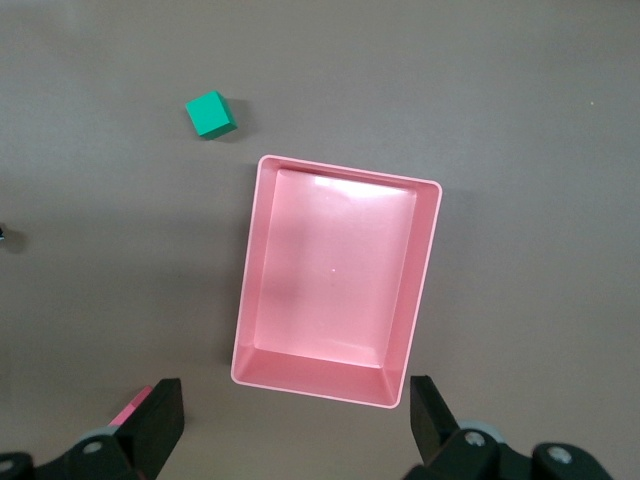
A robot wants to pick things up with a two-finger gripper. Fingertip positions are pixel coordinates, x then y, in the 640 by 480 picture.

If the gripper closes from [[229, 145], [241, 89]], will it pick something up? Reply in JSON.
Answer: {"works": false, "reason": "slips"}

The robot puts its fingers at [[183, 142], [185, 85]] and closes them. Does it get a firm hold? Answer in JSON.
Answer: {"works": false, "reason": "slips"}

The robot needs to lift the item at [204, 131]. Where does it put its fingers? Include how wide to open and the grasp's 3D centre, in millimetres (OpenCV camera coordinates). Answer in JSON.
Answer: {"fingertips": [[191, 128], [237, 106]], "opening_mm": 78, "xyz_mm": [-161, -186, 577]}

